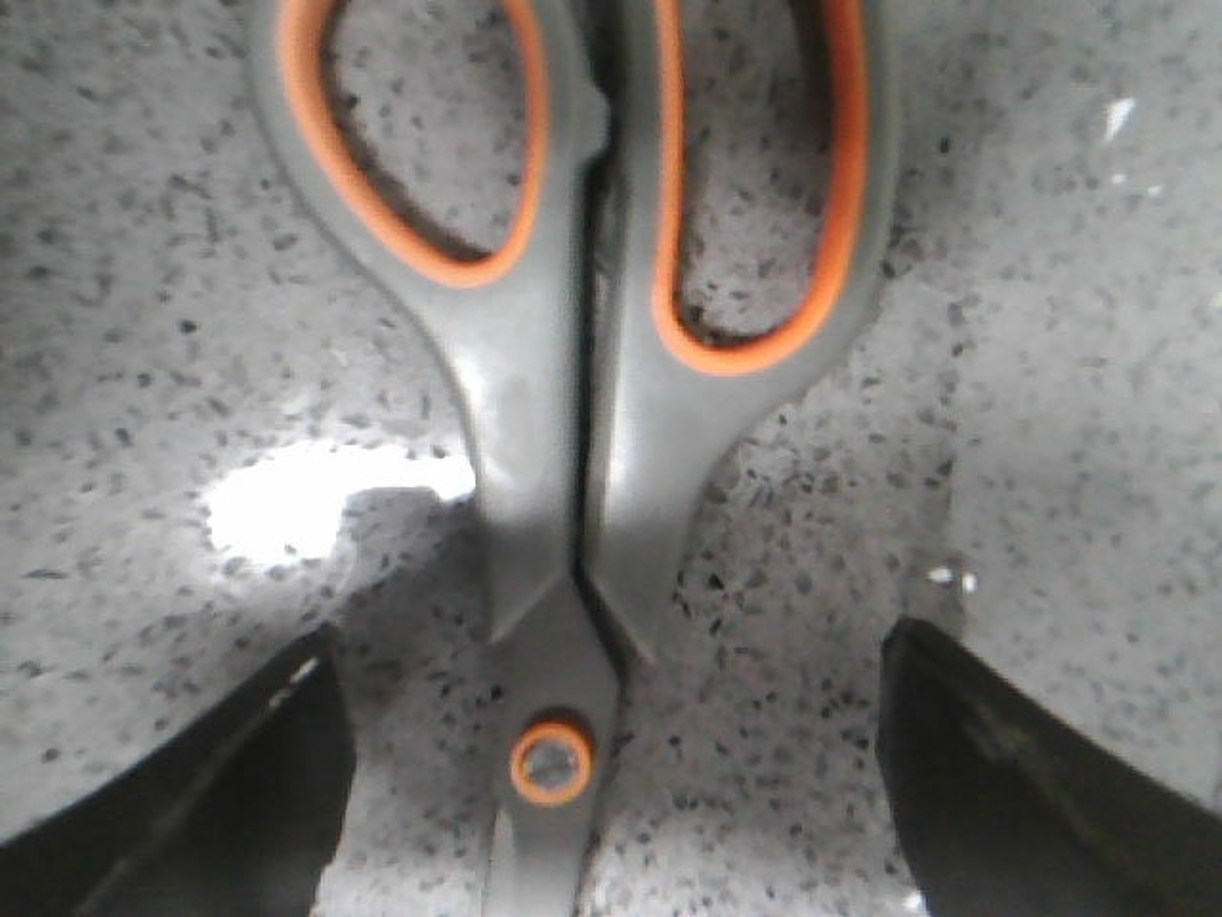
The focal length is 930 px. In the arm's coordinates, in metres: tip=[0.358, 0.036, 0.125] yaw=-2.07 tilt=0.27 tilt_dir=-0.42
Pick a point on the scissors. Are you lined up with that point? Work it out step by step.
Scissors: pixel (596, 453)
Spot straight below the gripper: (624, 675)
Gap right in the picture ≈ -0.003 m
Gap up in the picture ≈ 0.030 m
Picture right, in the arm's axes = (cos(yaw), sin(yaw)) = (cos(-2.07), sin(-2.07)) = (-0.479, -0.878)
Picture up, in the arm's axes = (-sin(yaw), cos(yaw)) = (0.878, -0.479)
Move = gap right · picture right + gap up · picture up = -0.003 · (-0.479, -0.878) + 0.030 · (0.878, -0.479) = (0.028, -0.012) m
Goal = tip + move = (0.358, 0.036) + (0.028, -0.012) = (0.386, 0.024) m
Length of the move = √(0.028² + (-0.012)²) = 0.030 m
Lined up (within 0.02 m)? 0.030 ≥ 0.02, so no
